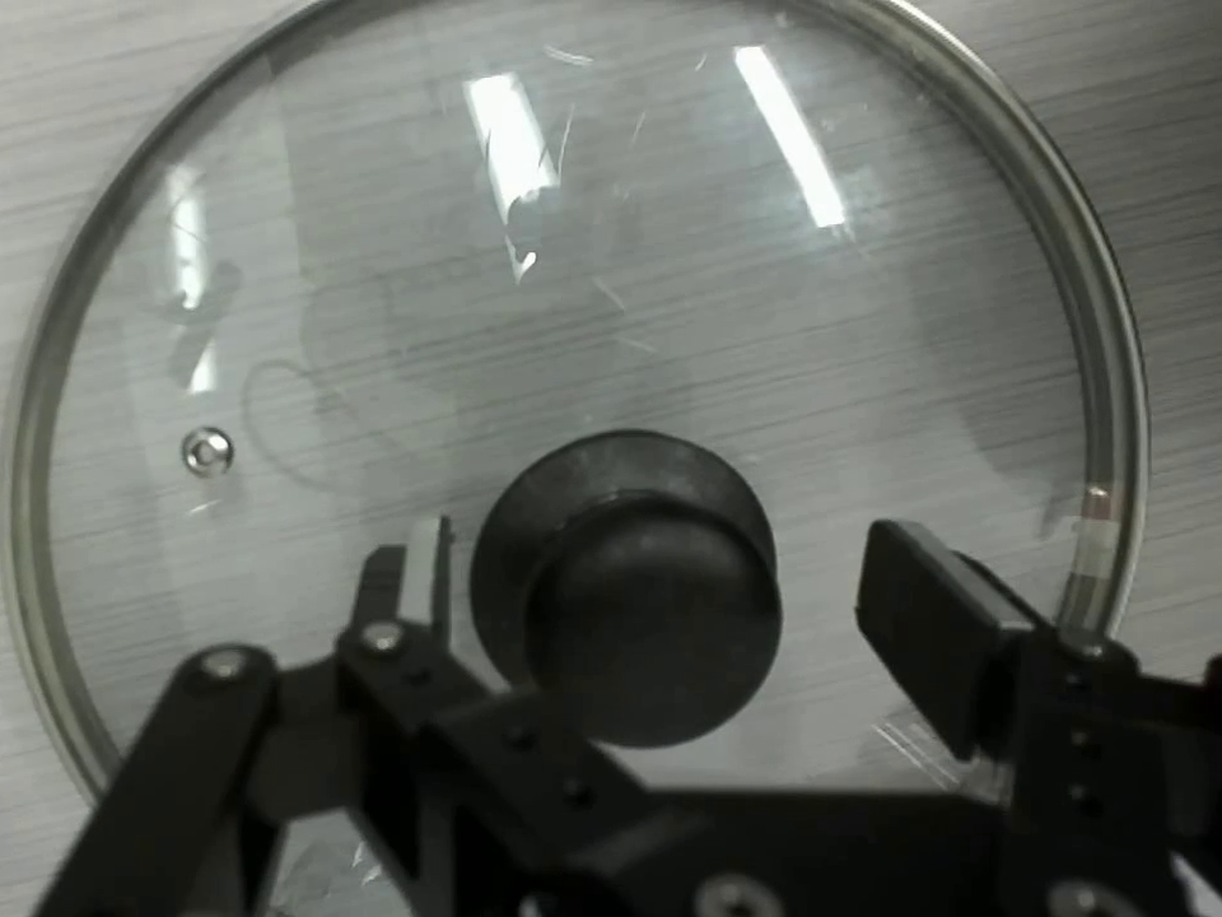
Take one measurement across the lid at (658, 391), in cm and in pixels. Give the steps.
True span ≈ 25.2 cm
Edges: (19, 395), (1141, 389)
Apparent span = √((1141 - 19)² + (395 - 389)²) = 1122 px
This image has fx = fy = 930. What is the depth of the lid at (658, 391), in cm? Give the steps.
Distance from the camera = focal length · true span / apparent span = 930 · 25.2 / 1122 = 20.9 cm
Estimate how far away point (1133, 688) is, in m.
0.11
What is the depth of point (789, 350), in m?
0.22
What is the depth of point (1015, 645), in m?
0.13
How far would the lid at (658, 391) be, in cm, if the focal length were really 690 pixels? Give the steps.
Distance from the camera = focal length · true span / apparent span = 690 · 25.2 / 1122 = 15.5 cm
